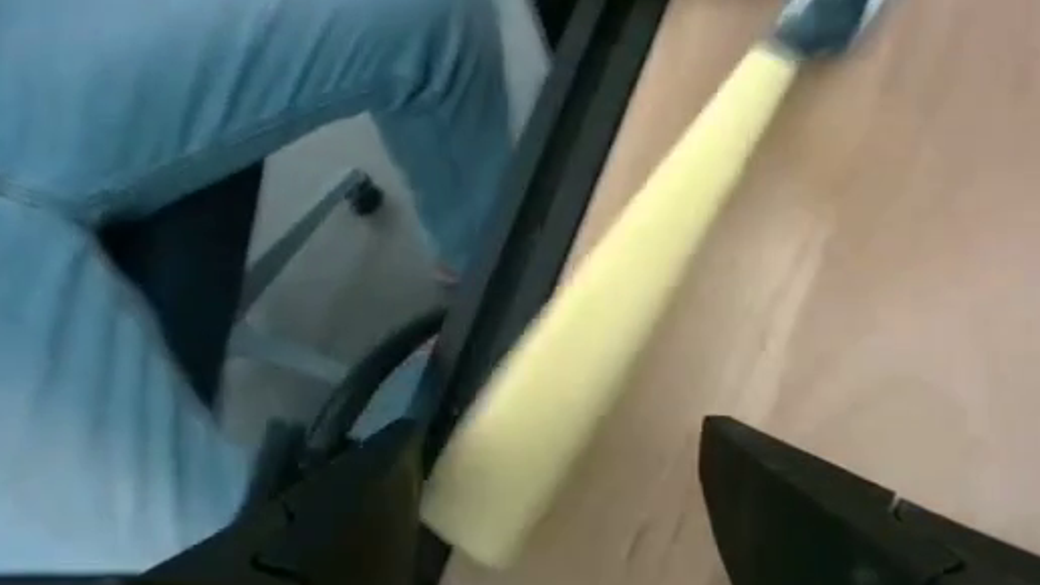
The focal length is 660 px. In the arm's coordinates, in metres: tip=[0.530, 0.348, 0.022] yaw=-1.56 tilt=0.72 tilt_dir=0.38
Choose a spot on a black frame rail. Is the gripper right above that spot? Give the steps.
Black frame rail: pixel (551, 186)
Where the gripper would land: (566, 448)
Error right in the picture ≈ -0.002 m
Error up in the picture ≈ 0.054 m
Picture right, in the arm's axes = (cos(yaw), sin(yaw)) = (cos(-1.56), sin(-1.56)) = (0.011, -1.000)
Picture up, in the arm's axes = (-sin(yaw), cos(yaw)) = (1.000, 0.011)
Move = error right × picture right + error up × picture up = -0.002 × (0.011, -1.000) + 0.054 × (1.000, 0.011) = (0.054, 0.003) m
Target = tip + move = (0.530, 0.348) + (0.054, 0.003) = (0.584, 0.351) m
Length of the move = √(0.054² + 0.003²) = 0.054 m
Lined up (within 0.02 m)? 0.054 ≥ 0.02, so no
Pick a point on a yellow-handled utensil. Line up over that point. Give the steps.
Yellow-handled utensil: pixel (623, 309)
Where the gripper would land: (566, 448)
Error right in the picture ≈ 0.011 m
Error up in the picture ≈ 0.024 m
Picture right, in the arm's axes = (cos(yaw), sin(yaw)) = (cos(-1.56), sin(-1.56)) = (0.011, -1.000)
Picture up, in the arm's axes = (-sin(yaw), cos(yaw)) = (1.000, 0.011)
Move = error right × picture right + error up × picture up = 0.011 × (0.011, -1.000) + 0.024 × (1.000, 0.011) = (0.024, -0.011) m
Target = tip + move = (0.530, 0.348) + (0.024, -0.011) = (0.554, 0.337) m
Length of the move = √(0.024² + (-0.011)²) = 0.026 m
Lined up to begin with (within 0.02 m)? 0.026 ≥ 0.02, so no
